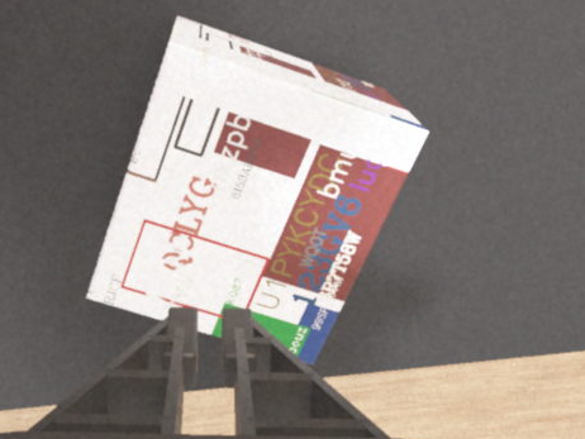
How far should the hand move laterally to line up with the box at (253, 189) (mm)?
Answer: right: 12mm
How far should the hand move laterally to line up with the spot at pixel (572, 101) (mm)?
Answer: right: 125mm
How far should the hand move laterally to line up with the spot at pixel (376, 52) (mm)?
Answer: right: 55mm
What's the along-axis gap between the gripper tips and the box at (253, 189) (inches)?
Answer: roughly 1.9in
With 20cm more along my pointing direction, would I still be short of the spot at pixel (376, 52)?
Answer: nope
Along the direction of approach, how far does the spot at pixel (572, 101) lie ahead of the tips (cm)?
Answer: roughly 10.1cm
